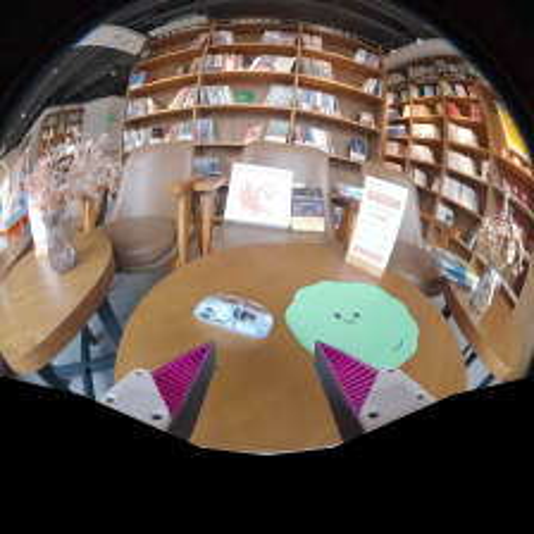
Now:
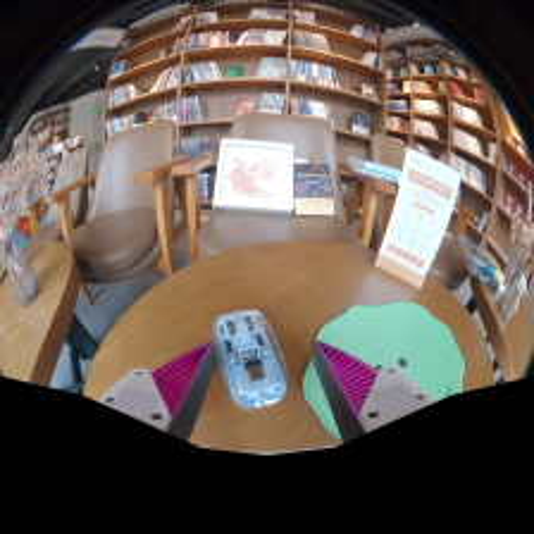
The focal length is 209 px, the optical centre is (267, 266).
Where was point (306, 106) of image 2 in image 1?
[308, 133]
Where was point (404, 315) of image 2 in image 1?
[362, 291]
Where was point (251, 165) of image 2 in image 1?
[257, 187]
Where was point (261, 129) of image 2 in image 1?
[266, 157]
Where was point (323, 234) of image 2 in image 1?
[312, 245]
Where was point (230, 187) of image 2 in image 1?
[238, 204]
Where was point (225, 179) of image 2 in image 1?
[235, 198]
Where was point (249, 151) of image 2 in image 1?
[256, 175]
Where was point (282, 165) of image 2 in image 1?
[283, 189]
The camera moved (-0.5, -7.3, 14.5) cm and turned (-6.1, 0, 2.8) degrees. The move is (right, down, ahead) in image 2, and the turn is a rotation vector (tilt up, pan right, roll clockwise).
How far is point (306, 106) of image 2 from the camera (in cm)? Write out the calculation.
Match in image 1: (308, 133)
Lens distortion: too large to triangulate
Estimated depth ≈ 127.8 cm
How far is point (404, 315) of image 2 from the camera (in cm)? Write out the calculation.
Match in image 1: (362, 291)
Lens distortion: too large to triangulate
Estimated depth ≈ 25.1 cm
